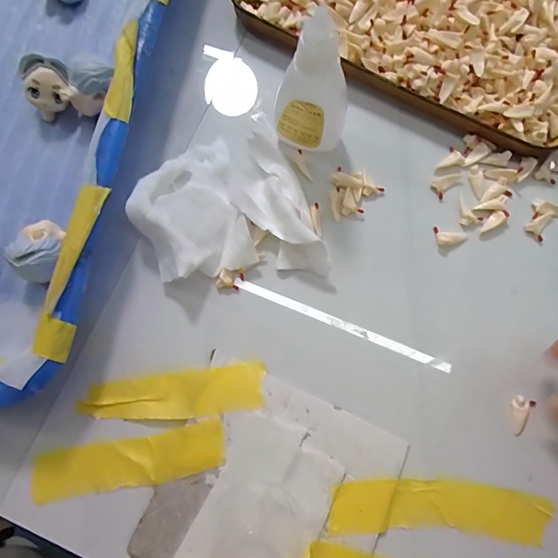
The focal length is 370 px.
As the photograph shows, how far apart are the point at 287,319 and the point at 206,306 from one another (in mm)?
40

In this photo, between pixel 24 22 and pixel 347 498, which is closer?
pixel 347 498

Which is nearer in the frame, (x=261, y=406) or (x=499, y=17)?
(x=261, y=406)

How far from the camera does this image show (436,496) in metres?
0.160

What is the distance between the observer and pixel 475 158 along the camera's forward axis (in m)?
0.193

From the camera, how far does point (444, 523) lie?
0.157 meters

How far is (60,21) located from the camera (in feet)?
0.703

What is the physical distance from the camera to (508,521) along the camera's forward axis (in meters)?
0.157

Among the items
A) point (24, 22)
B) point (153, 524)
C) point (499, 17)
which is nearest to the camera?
point (153, 524)

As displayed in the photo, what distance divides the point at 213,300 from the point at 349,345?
68 mm

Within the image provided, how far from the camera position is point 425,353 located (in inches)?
6.86

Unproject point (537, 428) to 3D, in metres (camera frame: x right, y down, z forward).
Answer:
(0.115, 0.066, 0.165)

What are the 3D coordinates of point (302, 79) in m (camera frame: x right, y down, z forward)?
(0.010, -0.084, 0.156)

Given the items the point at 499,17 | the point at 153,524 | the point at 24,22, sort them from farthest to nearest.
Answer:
the point at 24,22 → the point at 499,17 → the point at 153,524

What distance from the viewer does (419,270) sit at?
0.184 metres

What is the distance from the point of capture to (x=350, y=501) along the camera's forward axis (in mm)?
157

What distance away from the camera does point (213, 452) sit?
6.31 inches

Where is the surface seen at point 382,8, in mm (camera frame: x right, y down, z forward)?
(56, -146, 201)

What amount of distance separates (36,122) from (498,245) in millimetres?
248

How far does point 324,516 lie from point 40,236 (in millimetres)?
172

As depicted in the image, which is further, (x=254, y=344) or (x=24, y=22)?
(x=24, y=22)

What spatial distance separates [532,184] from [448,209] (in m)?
0.046

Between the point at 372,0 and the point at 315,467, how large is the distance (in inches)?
9.30
